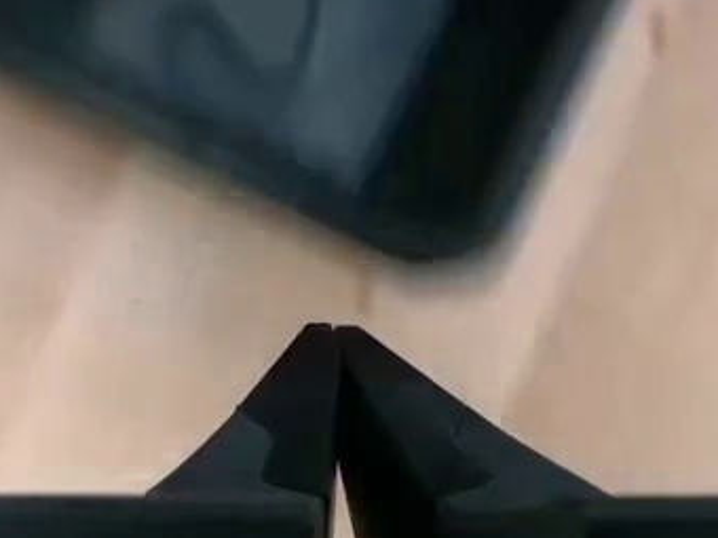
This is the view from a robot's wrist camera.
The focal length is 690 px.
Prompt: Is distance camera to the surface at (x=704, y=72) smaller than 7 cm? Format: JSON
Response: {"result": false}

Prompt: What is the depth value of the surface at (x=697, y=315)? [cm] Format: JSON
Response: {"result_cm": 15}

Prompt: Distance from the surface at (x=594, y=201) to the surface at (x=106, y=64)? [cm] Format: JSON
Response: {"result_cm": 10}

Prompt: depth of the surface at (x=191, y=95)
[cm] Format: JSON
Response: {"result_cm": 13}

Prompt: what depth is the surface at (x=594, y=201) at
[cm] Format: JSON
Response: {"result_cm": 15}

